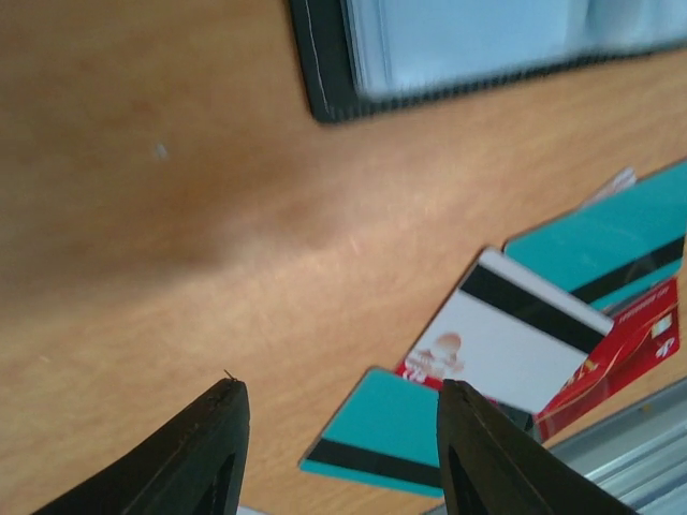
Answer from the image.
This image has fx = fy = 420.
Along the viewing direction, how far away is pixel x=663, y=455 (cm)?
26.0 centimeters.

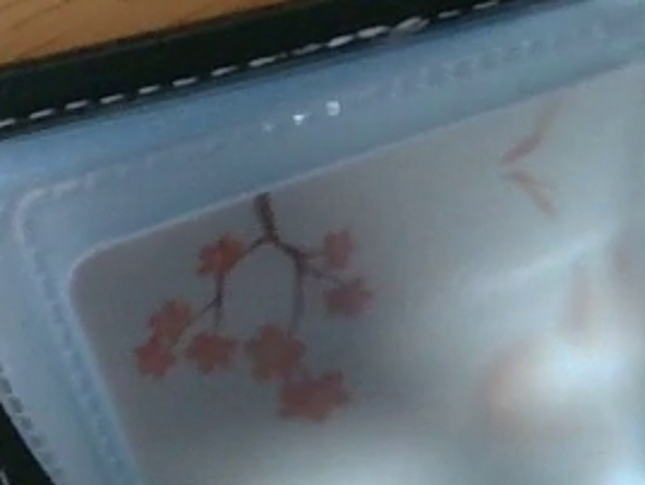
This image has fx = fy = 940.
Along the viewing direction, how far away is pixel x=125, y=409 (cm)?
8.0 centimeters.

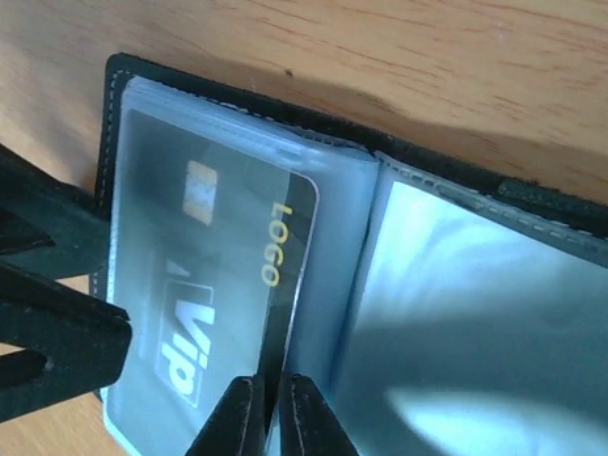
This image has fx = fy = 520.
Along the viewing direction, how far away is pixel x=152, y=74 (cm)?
12.0 centimeters.

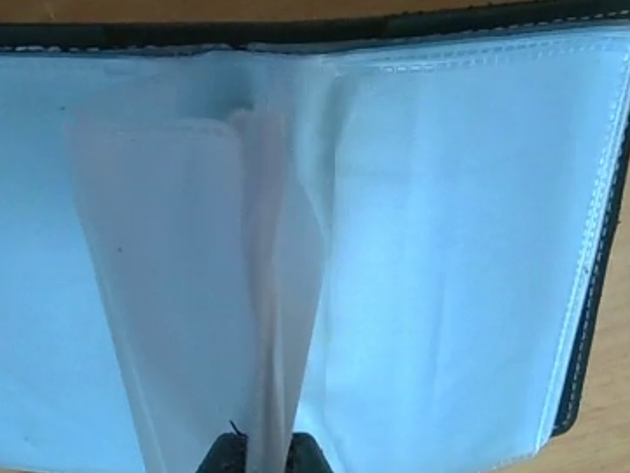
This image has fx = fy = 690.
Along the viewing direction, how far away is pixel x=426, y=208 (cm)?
12.4 centimeters.

